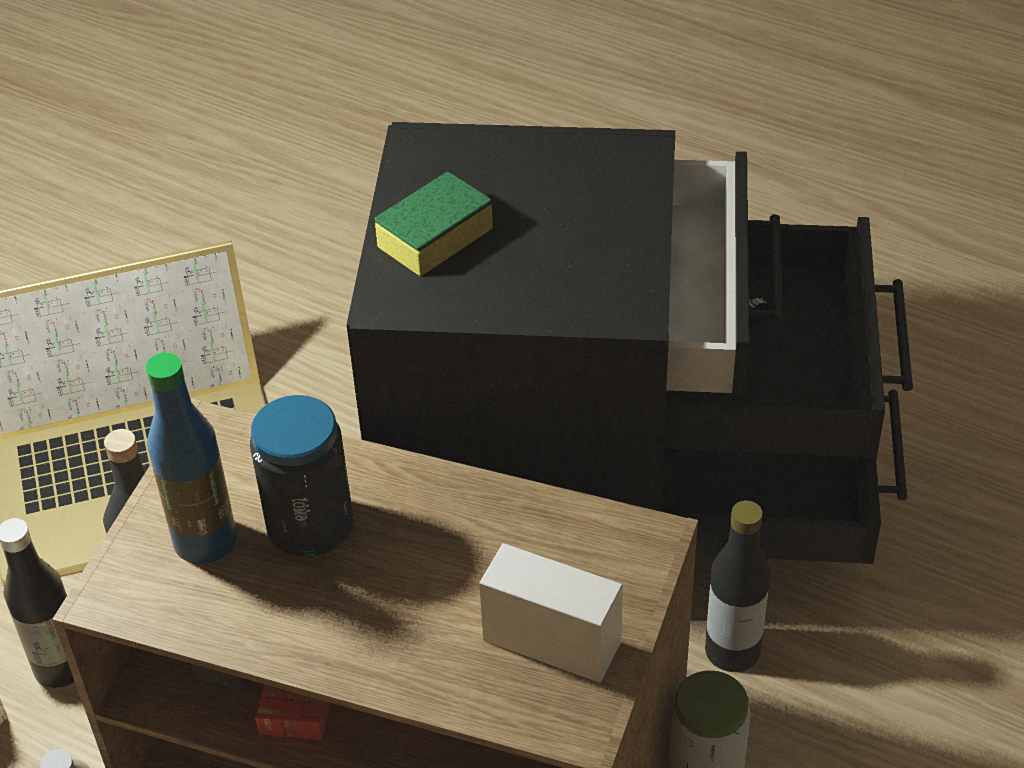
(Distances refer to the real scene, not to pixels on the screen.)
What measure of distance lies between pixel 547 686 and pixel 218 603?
31.1cm

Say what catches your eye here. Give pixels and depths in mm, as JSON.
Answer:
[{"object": "laptop", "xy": [102, 381], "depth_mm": 2162}]

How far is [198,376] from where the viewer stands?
2.197 m

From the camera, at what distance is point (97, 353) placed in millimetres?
2137

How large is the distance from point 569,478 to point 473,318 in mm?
221

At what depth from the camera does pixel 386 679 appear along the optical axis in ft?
5.116

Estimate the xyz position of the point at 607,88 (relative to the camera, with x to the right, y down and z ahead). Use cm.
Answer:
(14.1, -43.5, 264.3)

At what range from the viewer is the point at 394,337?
5.545 feet

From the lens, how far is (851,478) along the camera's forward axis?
195.6cm

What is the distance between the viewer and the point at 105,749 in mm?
1764

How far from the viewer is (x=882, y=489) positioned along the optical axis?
191.9cm

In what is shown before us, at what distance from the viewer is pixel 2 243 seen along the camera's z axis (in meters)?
2.440

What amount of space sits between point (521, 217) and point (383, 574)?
15.48 inches

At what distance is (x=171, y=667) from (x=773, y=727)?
623mm

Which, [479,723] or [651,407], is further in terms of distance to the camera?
[651,407]

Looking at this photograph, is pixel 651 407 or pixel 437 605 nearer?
pixel 437 605

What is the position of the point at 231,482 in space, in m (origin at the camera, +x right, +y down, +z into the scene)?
(-0.269, 0.095, 1.722)
